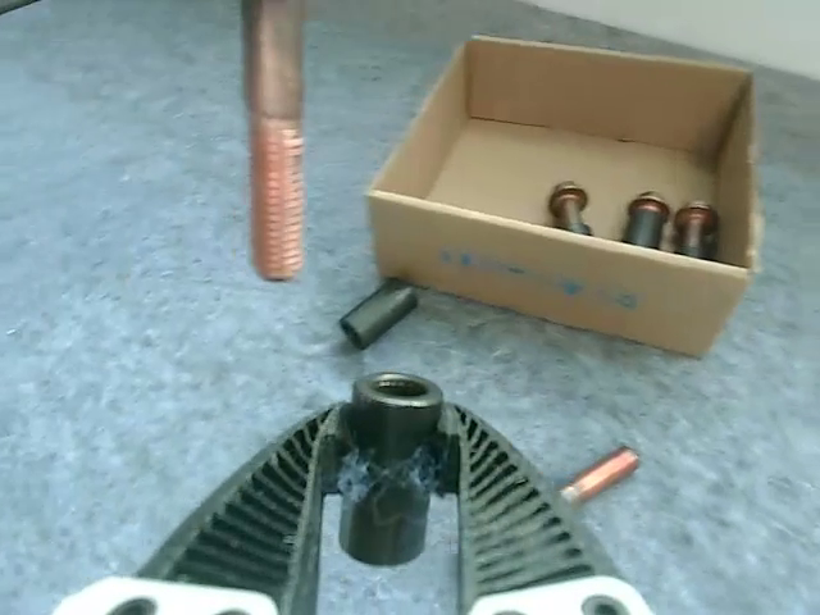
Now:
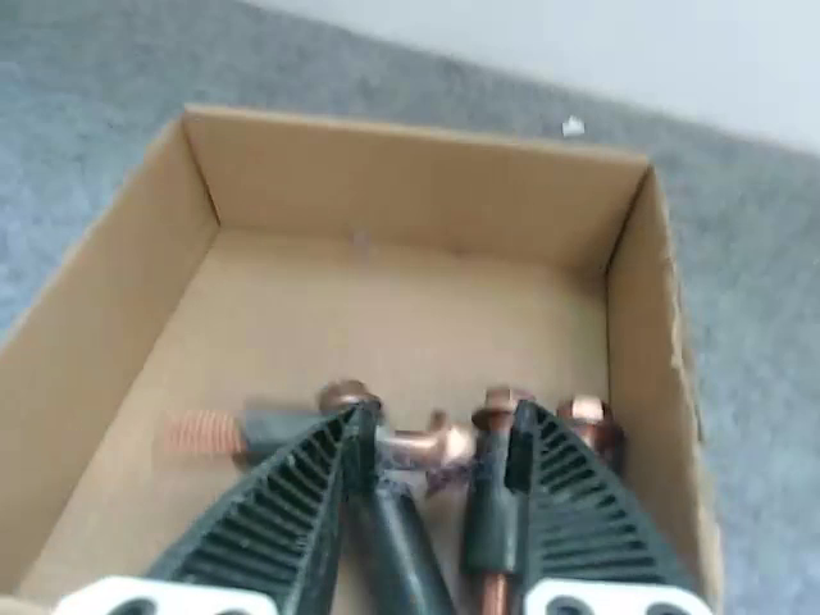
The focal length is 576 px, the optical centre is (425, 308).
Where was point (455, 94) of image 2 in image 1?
[618, 50]
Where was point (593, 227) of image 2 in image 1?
[711, 120]
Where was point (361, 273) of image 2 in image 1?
[556, 148]
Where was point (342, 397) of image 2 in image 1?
[554, 195]
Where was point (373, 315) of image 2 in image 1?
[563, 170]
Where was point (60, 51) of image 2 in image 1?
[343, 18]
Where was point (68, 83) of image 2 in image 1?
[353, 38]
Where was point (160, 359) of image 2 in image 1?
[440, 184]
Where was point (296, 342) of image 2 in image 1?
[517, 181]
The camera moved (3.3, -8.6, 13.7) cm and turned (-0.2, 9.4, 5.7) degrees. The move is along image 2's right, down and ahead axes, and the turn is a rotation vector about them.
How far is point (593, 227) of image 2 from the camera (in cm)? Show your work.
Match in image 1: (711, 120)
Lens distortion: small
With the camera's turn undone = (711, 120) rotated by (0.2, -9.4, -5.7) degrees = (583, 108)
Shift in y = 108 - 227 = -119 px
Pixels from centre = 108 - 308 = -200 px
Depth = (focal length · move down - pixels from centre · move ahead) / shift = (576 · (-8.6) - (-200) · 13.7) / (-119) = (-4953.6 - (-2740)) / (-119) = -2213.6 / (-119) = 18.6 cm
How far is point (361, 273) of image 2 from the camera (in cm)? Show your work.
Match in image 1: (556, 148)
Lens distortion: small
With the camera's turn undone = (556, 148) rotated by (0.2, -9.4, -5.7) degrees = (443, 142)
Shift in y = 142 - 273 = -131 px
Pixels from centre = 142 - 308 = -166 px
Depth = (focal length · move down - pixels from centre · move ahead) / shift = (576 · (-8.6) - (-166) · 13.7) / (-131) = (-4953.6 - (-2274.2)) / (-131) = -2679.4 / (-131) = 20.5 cm
